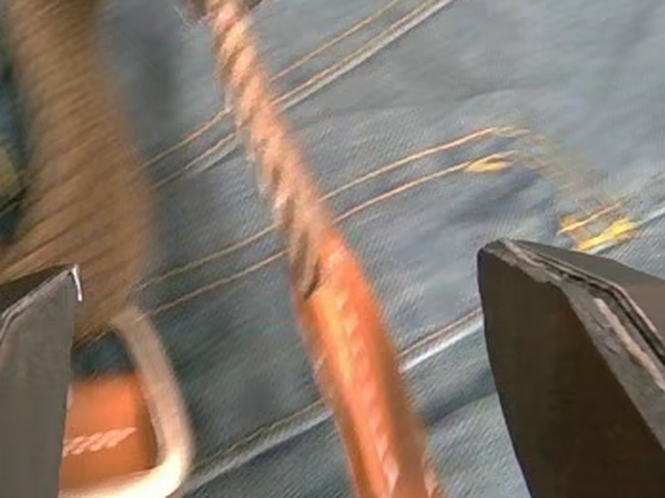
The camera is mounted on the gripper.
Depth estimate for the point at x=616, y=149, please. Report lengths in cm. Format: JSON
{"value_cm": 19.6}
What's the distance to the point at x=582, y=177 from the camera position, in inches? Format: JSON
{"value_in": 7.5}
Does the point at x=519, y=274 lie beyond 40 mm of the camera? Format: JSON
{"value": true}
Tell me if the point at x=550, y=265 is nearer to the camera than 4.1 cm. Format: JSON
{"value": false}
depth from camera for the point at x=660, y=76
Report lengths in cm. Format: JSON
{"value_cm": 20.9}
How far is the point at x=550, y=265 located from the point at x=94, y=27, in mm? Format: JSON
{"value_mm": 110}
